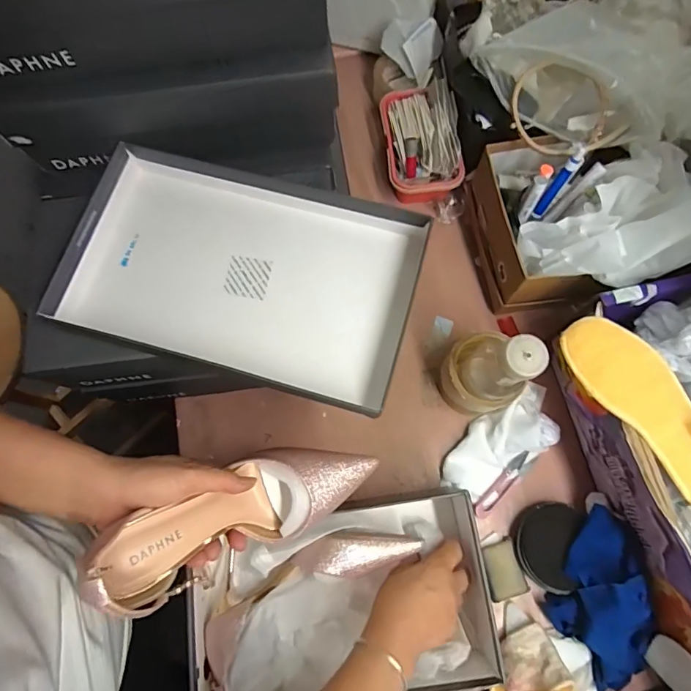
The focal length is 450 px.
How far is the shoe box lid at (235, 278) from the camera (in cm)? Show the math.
Edge pixels: (78, 224), (408, 318)
True size ~ 31.4 cm
Apparent size = sqrt((408 - 78)**2 + (318 - 224)**2) = 343 px
Distance = focal length * true size / apparent size = 450 * 31.4 / 343 = 41.2 cm
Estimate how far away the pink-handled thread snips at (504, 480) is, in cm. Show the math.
Edge pixels: (529, 452), (475, 515)
True size ~ 10.1 cm
Apparent size = sqrt((529 - 475)**2 + (515 - 452)**2) = 83 px
Distance = focal length * true size / apparent size = 450 * 10.1 / 83 = 54.8 cm
